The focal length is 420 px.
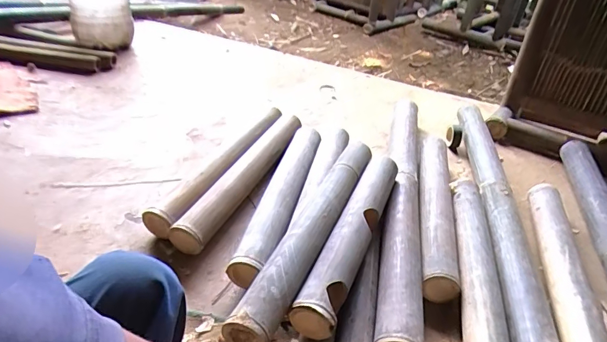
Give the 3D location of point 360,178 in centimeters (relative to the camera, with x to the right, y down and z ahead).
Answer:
(13.0, 1.6, 95.9)

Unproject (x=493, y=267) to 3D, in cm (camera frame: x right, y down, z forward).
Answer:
(37.2, 18.8, 81.9)

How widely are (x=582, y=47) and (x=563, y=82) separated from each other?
0.112 metres

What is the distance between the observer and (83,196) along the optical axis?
3.188ft

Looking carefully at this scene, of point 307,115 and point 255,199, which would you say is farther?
point 307,115

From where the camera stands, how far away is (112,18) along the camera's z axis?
4.911 feet

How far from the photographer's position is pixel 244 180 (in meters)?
1.012

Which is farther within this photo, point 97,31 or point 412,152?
point 97,31

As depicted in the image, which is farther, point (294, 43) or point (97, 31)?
point (294, 43)

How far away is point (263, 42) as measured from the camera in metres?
2.398

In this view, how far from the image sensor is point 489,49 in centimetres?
263.9

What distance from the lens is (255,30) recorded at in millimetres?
2627

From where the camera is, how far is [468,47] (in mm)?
2587

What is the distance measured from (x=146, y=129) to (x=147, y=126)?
2.1cm

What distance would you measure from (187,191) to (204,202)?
0.064 metres

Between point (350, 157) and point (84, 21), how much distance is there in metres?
1.202

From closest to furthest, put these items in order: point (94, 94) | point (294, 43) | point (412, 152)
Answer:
point (412, 152) < point (94, 94) < point (294, 43)

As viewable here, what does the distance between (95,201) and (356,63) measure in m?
1.757

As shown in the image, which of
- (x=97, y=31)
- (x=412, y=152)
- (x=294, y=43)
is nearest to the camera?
(x=412, y=152)

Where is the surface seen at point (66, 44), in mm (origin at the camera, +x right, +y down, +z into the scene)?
(-882, -470, 1559)

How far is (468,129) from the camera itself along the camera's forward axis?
4.237ft

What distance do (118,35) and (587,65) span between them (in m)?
1.603

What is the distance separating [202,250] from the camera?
2.790 ft
